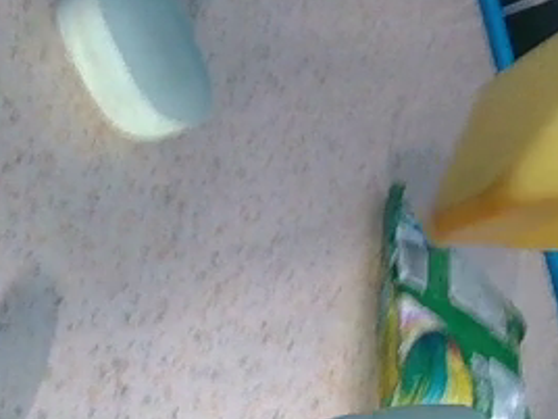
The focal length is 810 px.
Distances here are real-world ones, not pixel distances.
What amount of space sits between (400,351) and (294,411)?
0.216ft

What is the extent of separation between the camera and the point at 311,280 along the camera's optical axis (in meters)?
0.37

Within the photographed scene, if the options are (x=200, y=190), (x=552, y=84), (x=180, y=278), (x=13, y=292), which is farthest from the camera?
(x=200, y=190)

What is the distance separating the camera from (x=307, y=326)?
14.03 inches

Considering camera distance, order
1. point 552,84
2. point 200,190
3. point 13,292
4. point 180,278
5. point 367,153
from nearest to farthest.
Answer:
point 552,84 → point 13,292 → point 180,278 → point 200,190 → point 367,153

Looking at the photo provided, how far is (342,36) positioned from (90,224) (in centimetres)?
21.4

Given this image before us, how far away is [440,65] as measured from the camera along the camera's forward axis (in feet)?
1.78

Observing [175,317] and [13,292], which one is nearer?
[13,292]

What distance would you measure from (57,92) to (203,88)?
0.161 ft

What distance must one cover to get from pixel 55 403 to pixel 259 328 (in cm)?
10.1

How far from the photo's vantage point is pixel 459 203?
88 mm

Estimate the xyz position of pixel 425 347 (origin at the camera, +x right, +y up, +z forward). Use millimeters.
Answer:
(71, -66, 383)

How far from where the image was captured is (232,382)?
0.31 meters

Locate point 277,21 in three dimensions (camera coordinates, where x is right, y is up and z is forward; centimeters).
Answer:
(0.1, 8.7, 39.7)

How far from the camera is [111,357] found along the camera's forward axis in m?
0.27

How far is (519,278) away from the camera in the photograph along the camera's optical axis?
1.870 ft

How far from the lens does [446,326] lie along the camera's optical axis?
0.40 meters

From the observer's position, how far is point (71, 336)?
0.26m

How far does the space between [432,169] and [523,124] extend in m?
0.41

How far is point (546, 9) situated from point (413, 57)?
0.23 m

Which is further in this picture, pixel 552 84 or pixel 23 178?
pixel 23 178

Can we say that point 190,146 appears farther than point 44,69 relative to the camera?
Yes

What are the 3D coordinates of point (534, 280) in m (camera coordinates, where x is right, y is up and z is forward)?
(0.193, -0.053, 0.593)
